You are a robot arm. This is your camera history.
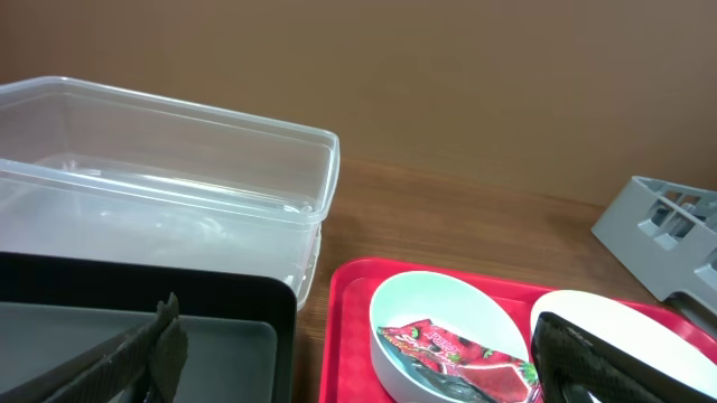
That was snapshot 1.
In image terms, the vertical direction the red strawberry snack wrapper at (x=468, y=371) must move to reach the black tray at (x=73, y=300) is up.
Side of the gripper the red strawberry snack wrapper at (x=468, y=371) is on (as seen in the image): right
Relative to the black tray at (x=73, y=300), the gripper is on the right.
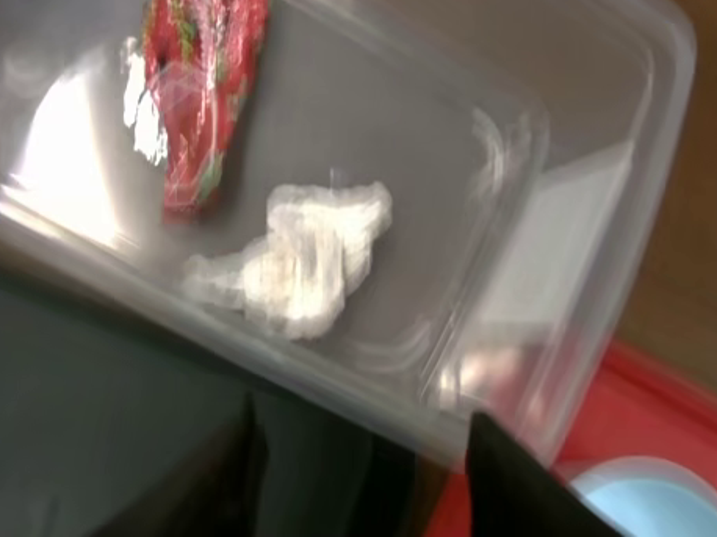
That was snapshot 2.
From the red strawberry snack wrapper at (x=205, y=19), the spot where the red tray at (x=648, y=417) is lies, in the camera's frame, 23.6 centimetres right, 20.7 centimetres down and 2.6 centimetres forward.
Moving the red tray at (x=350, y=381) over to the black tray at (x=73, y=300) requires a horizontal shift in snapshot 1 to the left.
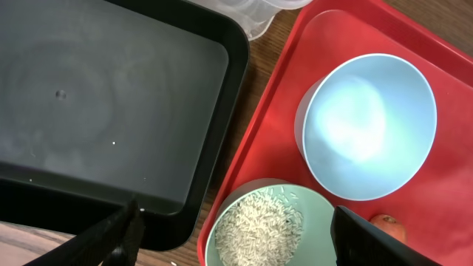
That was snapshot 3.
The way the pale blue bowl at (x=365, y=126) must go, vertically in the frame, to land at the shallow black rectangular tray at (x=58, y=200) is down.
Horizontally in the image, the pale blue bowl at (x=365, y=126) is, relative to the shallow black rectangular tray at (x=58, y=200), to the right.
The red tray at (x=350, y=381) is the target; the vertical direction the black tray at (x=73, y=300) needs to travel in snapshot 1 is down.
